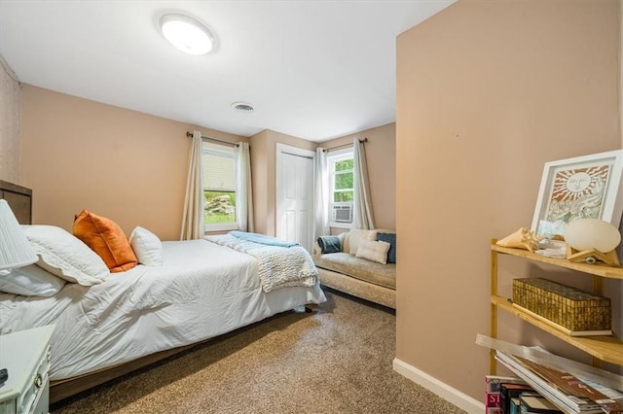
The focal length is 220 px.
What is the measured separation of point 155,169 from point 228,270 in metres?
2.18

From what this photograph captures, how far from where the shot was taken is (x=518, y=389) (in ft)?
3.31

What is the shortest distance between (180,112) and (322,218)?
9.01 ft

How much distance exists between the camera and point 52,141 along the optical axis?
2.46 m

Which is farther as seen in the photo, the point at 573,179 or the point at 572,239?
the point at 573,179

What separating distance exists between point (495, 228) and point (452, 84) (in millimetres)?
893

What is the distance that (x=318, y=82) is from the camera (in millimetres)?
2266

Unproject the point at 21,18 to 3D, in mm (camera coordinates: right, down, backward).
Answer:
(-1936, -1259, -1500)

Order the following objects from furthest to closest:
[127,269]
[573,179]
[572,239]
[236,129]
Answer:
[236,129] → [127,269] → [573,179] → [572,239]

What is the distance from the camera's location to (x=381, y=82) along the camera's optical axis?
2264 millimetres

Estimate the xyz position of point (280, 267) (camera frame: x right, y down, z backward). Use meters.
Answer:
(-0.30, 0.59, -2.19)

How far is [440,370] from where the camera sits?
1.41m

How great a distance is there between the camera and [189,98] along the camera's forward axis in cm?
262

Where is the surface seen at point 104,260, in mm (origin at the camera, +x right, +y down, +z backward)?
(-1458, 381, -1582)

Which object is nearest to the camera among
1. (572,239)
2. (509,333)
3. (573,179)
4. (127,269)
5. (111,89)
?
(572,239)

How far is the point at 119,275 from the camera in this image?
1485mm

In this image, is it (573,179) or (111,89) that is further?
(111,89)

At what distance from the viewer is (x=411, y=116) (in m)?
1.55

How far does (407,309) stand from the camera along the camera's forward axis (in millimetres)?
1572

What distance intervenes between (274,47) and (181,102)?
1610 mm

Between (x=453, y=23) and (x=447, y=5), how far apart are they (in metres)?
0.12

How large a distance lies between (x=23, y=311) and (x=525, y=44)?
9.44ft

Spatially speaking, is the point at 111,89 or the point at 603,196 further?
the point at 111,89
